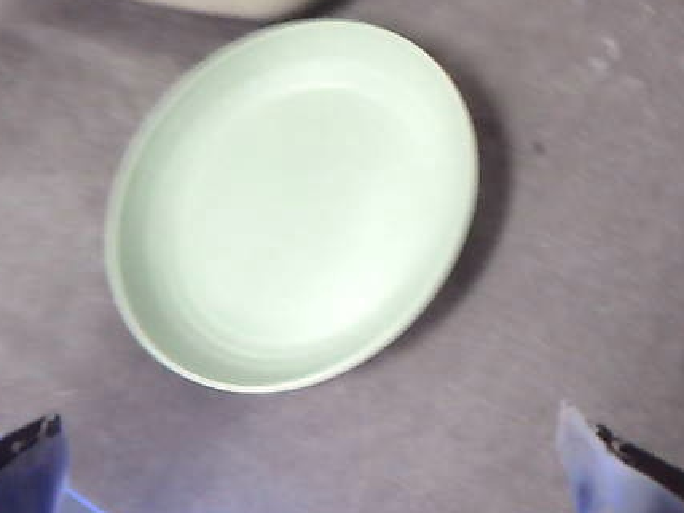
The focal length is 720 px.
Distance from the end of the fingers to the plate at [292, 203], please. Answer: 10.1 in
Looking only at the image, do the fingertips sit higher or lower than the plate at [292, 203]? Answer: lower
